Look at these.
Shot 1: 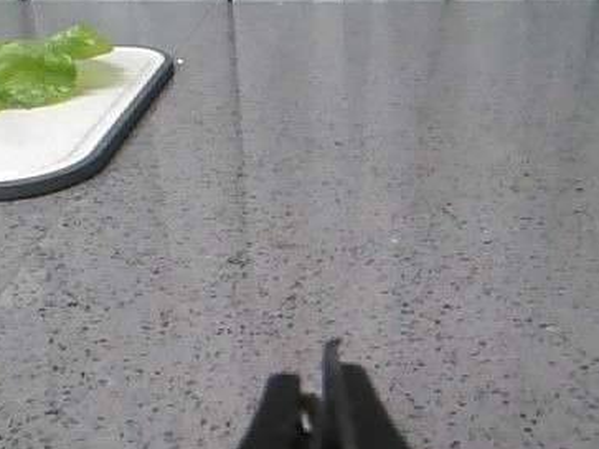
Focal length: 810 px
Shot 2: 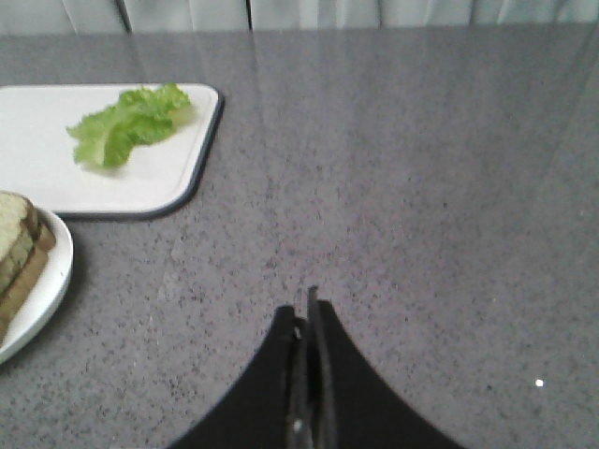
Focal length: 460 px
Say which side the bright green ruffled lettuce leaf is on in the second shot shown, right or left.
Left
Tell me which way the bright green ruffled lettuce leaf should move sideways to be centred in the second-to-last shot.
Right
